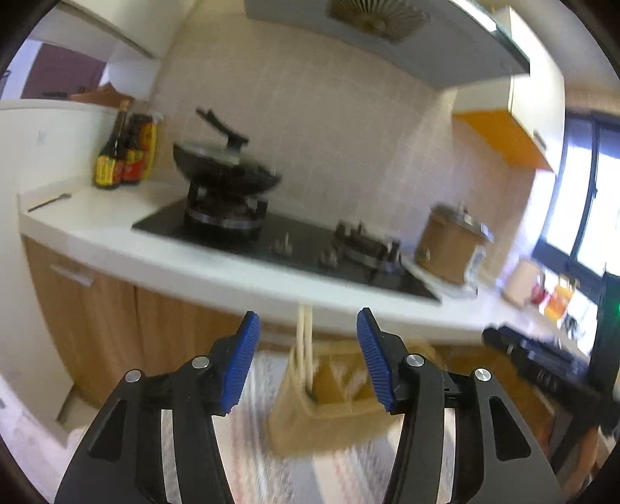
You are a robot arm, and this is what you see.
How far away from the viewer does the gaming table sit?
I can't tell, because I don't see any gaming table.
what depth is the surface at [402, 187] at
Roughly 934 mm.
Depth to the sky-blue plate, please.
I don't see any sky-blue plate in this image.
